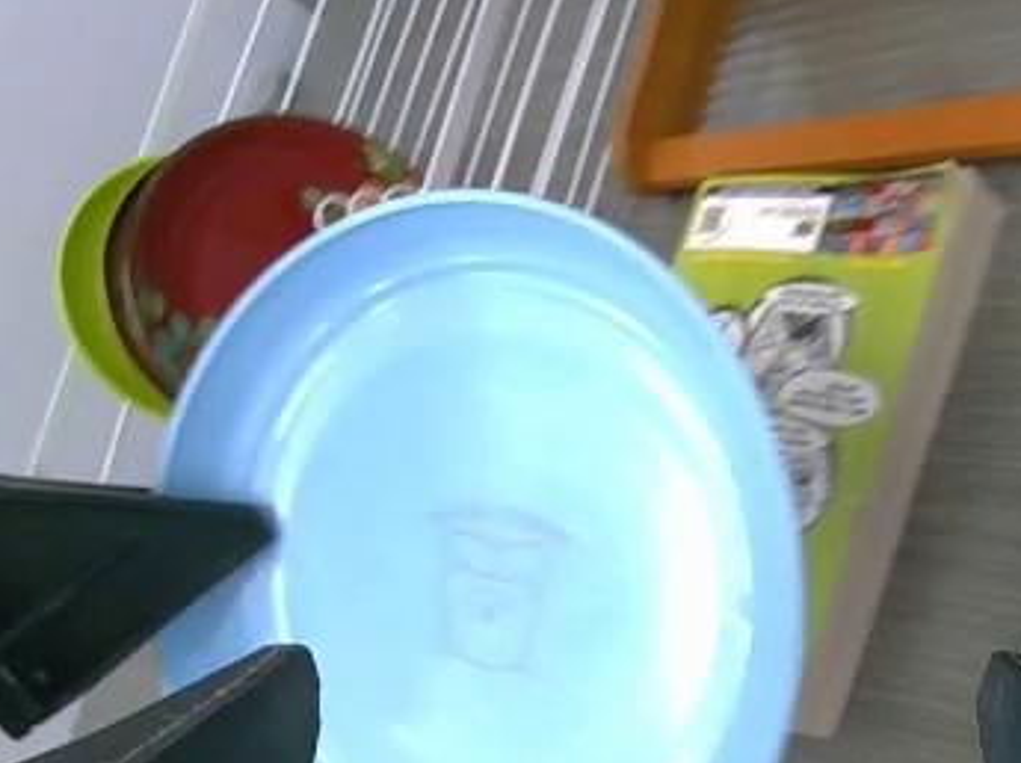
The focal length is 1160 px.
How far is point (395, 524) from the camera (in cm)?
32.0
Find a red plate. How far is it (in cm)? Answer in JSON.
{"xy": [250, 187], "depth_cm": 54.4}
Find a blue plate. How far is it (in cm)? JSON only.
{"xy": [498, 430], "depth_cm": 30.5}
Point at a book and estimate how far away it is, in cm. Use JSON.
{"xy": [841, 282], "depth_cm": 40.9}
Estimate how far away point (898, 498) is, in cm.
39.0
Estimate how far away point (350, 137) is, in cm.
56.1
